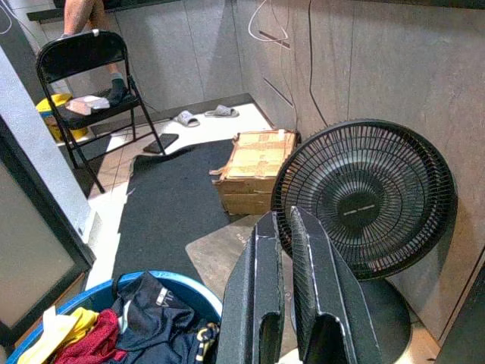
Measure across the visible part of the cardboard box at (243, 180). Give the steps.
Actual size ≈ 39.9 cm
Opposite edges: (231, 213), (263, 131)
Size in the image = √((263 − 231)² + (213 − 131)²) = 88 px
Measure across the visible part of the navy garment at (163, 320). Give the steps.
Actual size ≈ 12.3 cm
Opposite edges: (119, 317), (204, 323)
Size in the image = √((204 − 119)² + (323 − 317)²) = 85 px
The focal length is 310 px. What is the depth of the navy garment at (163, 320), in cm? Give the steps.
Depth = focal length × actual size / size in the image = 310 × 12.3 / 85 = 44.9 cm
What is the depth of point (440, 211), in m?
0.584
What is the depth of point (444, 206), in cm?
57.9
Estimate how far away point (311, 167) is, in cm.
59.4
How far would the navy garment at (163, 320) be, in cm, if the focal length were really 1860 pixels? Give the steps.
Depth = focal length × actual size / size in the image = 1860 × 12.3 / 85 = 269.2 cm
